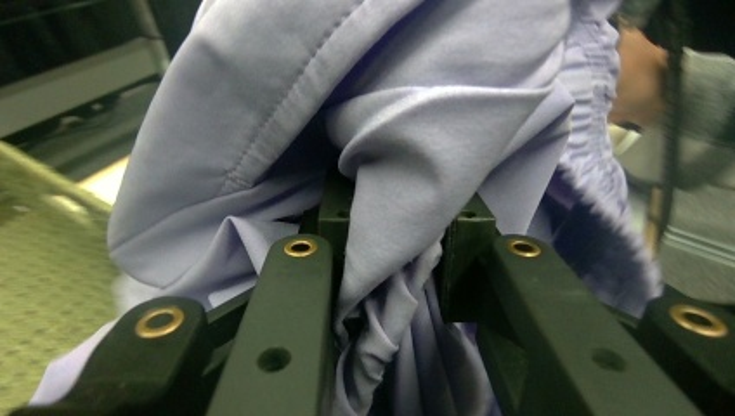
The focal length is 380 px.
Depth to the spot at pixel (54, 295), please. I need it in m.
0.314 m from the camera.

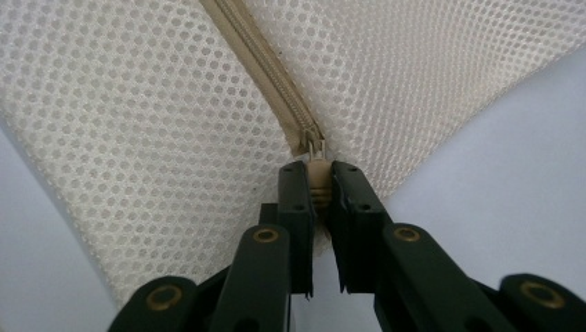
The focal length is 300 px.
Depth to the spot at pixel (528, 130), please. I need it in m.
0.172 m from the camera.

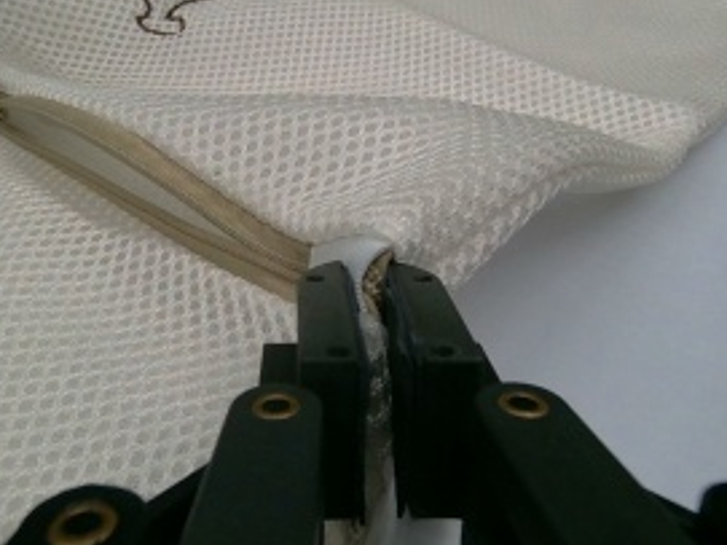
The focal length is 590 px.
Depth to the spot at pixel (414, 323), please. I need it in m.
0.087 m from the camera.

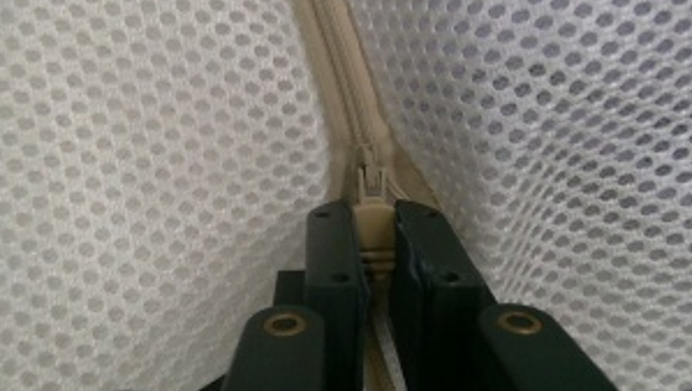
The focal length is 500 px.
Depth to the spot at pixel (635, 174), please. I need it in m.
0.100 m from the camera.

